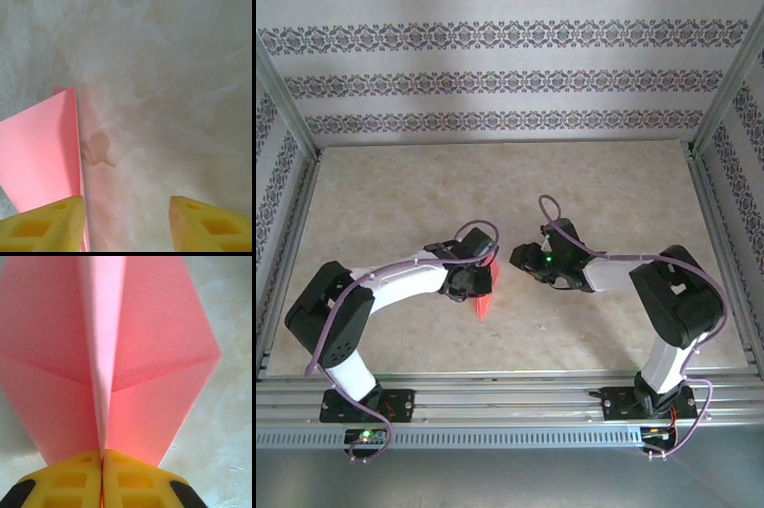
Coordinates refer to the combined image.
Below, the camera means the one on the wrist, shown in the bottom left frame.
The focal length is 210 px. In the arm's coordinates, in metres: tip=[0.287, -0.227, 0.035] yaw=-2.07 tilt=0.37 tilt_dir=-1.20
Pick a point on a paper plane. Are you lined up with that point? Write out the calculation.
Paper plane: pixel (152, 334)
Where the gripper would land: (93, 439)
Error right in the picture ≈ 0.032 m
Error up in the picture ≈ 0.056 m
Picture right, in the arm's axes = (cos(yaw), sin(yaw)) = (cos(-2.07), sin(-2.07)) = (-0.479, -0.878)
Picture up, in the arm's axes = (-sin(yaw), cos(yaw)) = (0.878, -0.479)
Move = error right × picture right + error up × picture up = 0.032 × (-0.479, -0.878) + 0.056 × (0.878, -0.479) = (0.034, -0.055) m
New position = tip + move = (0.287, -0.227) + (0.034, -0.055) = (0.321, -0.282) m
Length of the move = √(0.034² + (-0.055)²) = 0.065 m
Lined up (within 0.02 m)? 0.065 ≥ 0.02, so no
